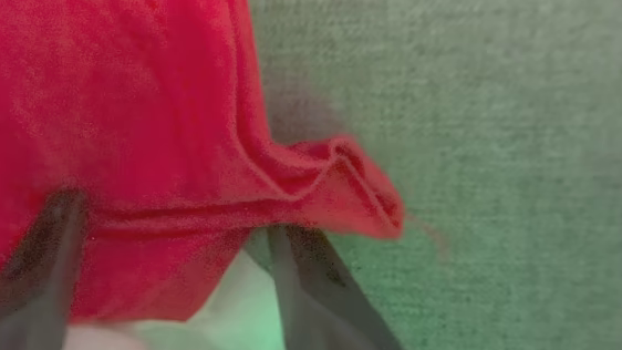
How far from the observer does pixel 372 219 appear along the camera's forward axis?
0.11 meters

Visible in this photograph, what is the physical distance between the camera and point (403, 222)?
110mm

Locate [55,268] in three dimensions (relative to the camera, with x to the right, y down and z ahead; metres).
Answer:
(-0.040, 0.015, 0.081)

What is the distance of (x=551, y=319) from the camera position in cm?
12.0

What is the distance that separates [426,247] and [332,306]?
3.3 cm

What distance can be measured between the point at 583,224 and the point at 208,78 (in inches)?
2.90

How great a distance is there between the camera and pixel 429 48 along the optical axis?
0.329 feet

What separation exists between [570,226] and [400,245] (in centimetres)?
3.0

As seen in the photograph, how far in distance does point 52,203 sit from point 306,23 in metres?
0.06

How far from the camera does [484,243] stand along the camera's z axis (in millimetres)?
113

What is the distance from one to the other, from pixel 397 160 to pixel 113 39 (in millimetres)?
57

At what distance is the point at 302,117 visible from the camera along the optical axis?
101mm

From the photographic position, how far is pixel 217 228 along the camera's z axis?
0.10m

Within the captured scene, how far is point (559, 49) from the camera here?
10.4cm

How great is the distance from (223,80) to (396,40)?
30 millimetres

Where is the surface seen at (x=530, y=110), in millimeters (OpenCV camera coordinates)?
(37, -11, 106)

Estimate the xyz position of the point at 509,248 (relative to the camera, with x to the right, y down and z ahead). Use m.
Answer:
(0.036, 0.013, 0.114)

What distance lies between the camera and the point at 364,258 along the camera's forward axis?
11.0 centimetres
